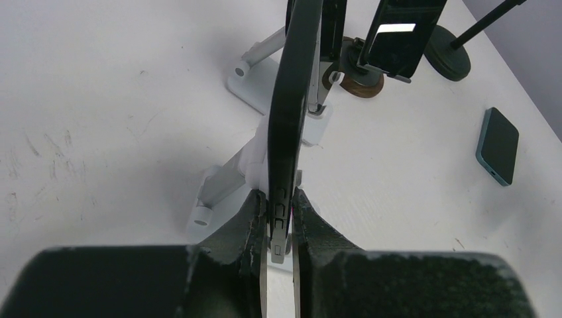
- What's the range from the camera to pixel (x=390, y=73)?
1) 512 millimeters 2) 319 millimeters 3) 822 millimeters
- 2
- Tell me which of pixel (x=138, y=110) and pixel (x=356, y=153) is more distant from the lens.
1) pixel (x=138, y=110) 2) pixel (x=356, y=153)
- 2
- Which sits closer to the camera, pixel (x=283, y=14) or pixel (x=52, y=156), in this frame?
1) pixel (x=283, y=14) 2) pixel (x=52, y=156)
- 2
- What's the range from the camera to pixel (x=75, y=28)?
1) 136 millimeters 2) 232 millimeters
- 2
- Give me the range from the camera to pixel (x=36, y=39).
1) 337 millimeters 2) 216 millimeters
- 2
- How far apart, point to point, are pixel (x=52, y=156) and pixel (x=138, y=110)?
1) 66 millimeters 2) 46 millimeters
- 1
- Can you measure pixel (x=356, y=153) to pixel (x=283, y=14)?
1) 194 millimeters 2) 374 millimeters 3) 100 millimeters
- 1
